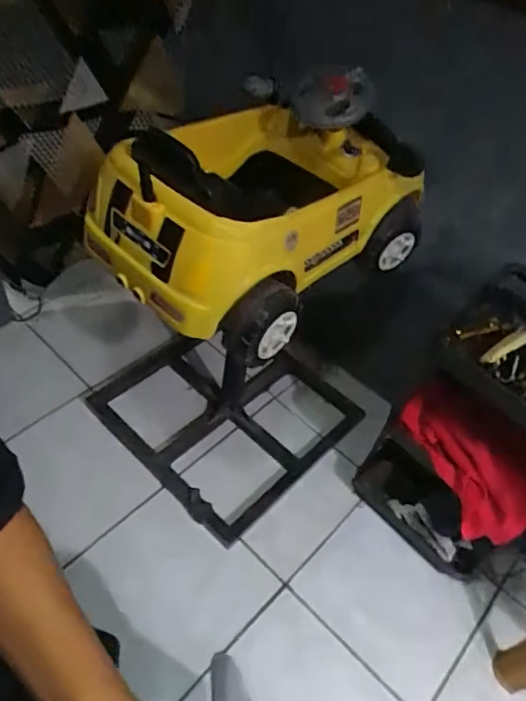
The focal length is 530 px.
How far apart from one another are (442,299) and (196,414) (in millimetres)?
760

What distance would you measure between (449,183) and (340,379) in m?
0.799

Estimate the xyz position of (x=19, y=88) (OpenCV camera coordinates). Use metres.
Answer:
(-0.671, -0.721, 1.450)

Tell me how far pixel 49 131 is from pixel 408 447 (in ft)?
4.423

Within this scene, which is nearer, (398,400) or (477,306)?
(477,306)

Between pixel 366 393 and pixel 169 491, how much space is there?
67.5 centimetres

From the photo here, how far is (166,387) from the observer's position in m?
1.597

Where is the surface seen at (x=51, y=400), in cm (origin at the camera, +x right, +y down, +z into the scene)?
(-62.5, 14.9, 155.3)

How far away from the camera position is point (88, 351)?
166.2 cm

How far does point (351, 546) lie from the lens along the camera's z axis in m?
1.365

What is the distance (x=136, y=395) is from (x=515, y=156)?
1.154 metres

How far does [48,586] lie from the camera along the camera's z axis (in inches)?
12.47

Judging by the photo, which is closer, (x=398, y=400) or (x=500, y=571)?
(x=500, y=571)

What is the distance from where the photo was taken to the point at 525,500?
1.056m

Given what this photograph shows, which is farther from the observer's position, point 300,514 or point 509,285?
point 300,514

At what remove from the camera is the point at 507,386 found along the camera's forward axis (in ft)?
3.317

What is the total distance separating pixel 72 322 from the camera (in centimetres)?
174.4

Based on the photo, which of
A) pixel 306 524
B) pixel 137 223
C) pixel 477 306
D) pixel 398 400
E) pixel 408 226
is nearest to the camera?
pixel 137 223

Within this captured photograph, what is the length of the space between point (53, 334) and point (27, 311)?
0.398 ft

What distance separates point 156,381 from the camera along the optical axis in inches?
62.96

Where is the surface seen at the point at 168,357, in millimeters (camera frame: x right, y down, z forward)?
(-296, 23, 1655)

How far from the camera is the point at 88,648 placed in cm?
29.3

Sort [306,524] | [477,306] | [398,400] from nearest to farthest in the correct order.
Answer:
[477,306], [306,524], [398,400]
